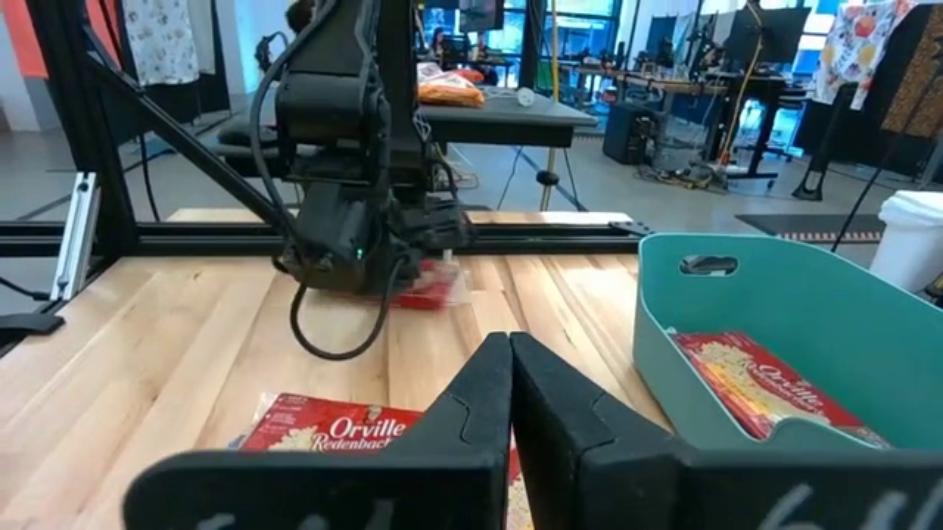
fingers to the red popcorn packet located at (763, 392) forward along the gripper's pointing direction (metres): 0.231
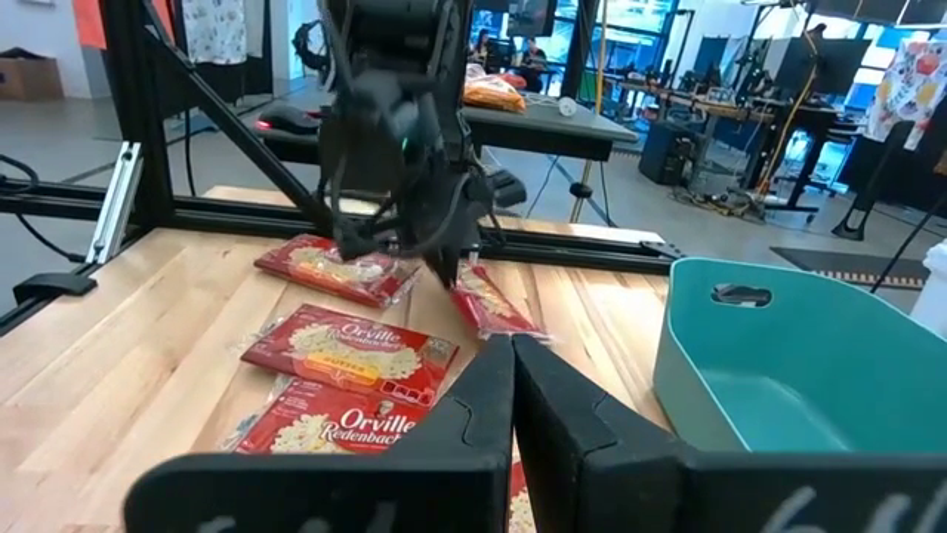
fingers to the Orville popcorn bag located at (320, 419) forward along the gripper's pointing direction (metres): 0.190
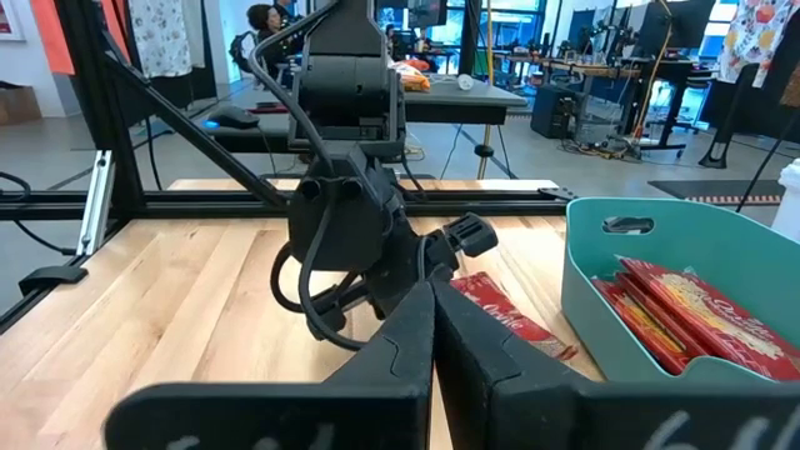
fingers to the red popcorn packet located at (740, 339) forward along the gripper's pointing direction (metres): 0.176
